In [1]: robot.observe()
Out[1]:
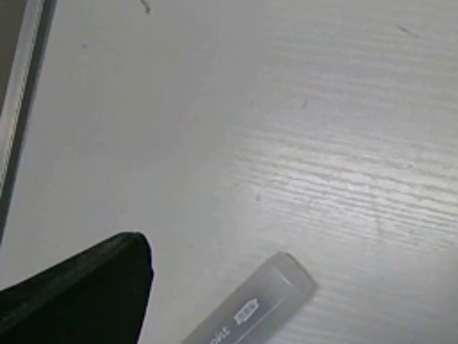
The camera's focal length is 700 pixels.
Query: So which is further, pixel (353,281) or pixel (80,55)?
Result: pixel (80,55)
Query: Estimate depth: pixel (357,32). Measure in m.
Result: approximately 0.311 m
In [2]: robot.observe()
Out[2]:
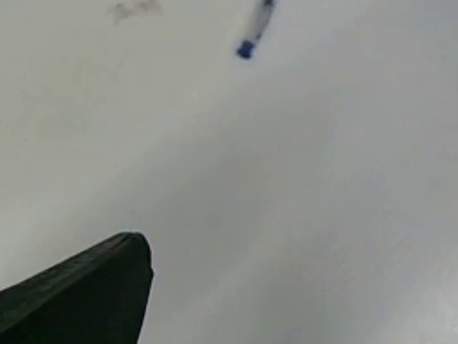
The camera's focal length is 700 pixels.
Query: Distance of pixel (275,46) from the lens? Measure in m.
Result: approximately 0.402 m
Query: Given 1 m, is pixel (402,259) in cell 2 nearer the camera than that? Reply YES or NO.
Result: YES
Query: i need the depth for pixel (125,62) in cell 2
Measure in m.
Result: approximately 0.382 m
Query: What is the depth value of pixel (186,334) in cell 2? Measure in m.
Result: approximately 0.360 m
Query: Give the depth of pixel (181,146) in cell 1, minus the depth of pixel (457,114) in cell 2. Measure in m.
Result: -0.087 m
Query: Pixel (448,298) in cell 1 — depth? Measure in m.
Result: approximately 0.283 m
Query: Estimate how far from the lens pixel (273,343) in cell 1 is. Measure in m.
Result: approximately 0.307 m
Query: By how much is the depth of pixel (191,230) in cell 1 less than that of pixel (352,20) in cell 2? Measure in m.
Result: 0.090 m
